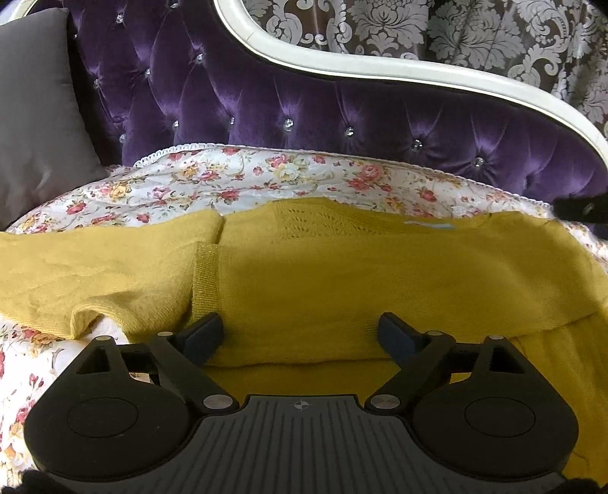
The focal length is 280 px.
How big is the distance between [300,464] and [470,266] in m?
0.203

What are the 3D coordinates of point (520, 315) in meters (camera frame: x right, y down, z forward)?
(0.153, 0.043, 0.152)

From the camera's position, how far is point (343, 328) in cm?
14.3

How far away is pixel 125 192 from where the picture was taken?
277mm

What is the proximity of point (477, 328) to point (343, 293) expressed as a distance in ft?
0.289

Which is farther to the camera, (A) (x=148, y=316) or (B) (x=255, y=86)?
(B) (x=255, y=86)

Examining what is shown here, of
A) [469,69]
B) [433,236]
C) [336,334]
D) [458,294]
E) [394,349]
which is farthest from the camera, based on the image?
[469,69]

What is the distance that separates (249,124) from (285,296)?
33.4 cm

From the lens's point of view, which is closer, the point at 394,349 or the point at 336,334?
the point at 394,349

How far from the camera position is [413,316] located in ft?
0.500

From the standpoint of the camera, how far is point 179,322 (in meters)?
0.136

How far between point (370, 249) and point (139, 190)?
0.842 feet

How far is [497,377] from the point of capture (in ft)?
0.198

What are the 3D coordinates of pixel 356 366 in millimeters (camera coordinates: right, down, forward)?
(27, 54, 127)

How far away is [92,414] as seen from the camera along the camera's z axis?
0.045m

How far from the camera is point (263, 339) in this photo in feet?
0.442

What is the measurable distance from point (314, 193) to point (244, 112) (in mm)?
211

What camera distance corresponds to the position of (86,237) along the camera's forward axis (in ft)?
0.666

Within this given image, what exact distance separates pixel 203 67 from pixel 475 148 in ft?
1.396

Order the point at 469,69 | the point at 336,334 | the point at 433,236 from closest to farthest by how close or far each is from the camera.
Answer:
the point at 336,334, the point at 433,236, the point at 469,69

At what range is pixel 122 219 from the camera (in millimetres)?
234

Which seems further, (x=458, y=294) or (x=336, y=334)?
(x=458, y=294)

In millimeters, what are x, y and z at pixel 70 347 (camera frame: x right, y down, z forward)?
(-137, 55, 119)
